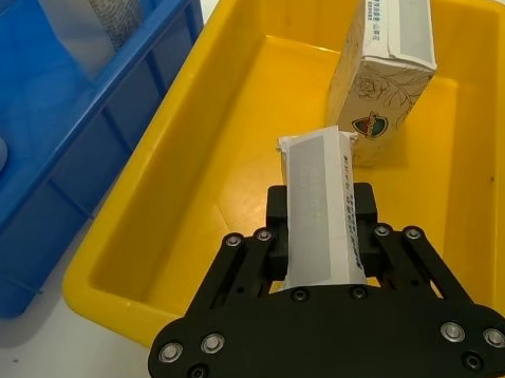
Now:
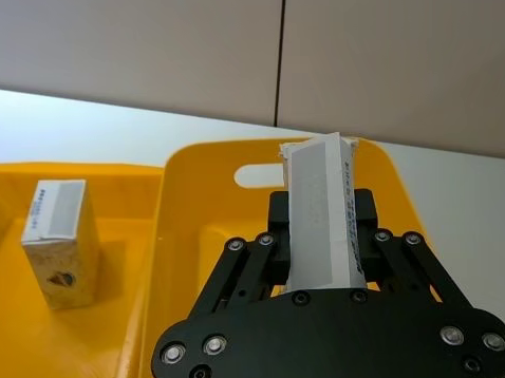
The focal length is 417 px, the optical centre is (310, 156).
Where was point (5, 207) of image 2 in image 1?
[264, 16]
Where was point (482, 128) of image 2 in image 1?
out of view
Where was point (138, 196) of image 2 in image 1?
[444, 37]
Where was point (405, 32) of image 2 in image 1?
out of view
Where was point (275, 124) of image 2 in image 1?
out of view
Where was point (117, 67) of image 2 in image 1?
out of view
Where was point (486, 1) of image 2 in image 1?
out of view
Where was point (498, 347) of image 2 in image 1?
on the gripper
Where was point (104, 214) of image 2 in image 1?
hidden
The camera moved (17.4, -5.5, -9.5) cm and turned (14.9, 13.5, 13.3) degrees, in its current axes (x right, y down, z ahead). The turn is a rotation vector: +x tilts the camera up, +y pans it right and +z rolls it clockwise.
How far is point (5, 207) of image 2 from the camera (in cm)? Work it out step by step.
Match in image 1: (264, 16)
Lens distortion: small
Without the rotation = (264, 16) rotated by (-14.9, -13.5, -13.3) degrees = (146, 150)
Parallax in x = 146 - 5 = 141 px
Pixels from centre = 146 - 310 = -164 px
Depth = (focal length * move right - pixels from centre * move ahead) / parallax = (417 * 17.4 - (-164) * (-9.5)) / 141 = (7255.8 - 1558) / 141 = 5697.8 / 141 = 40.4 cm
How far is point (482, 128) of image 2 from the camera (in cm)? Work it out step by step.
Match in image 1: out of view, so can't triangulate
Estimated depth ~ 55.7 cm
